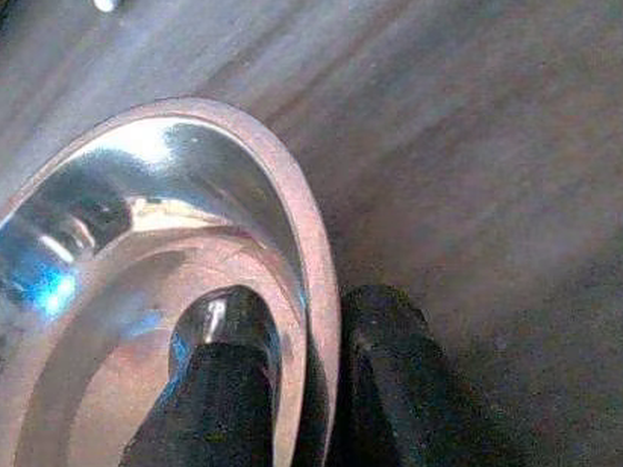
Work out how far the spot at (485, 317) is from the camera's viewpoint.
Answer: From the viewpoint of this photo, the spot at (485, 317) is 103 millimetres away.
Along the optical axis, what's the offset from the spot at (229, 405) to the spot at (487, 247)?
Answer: The distance from the camera to the spot at (487, 247) minus the distance to the spot at (229, 405) comes out to 43 millimetres.
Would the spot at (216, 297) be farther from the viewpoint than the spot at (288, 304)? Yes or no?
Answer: no
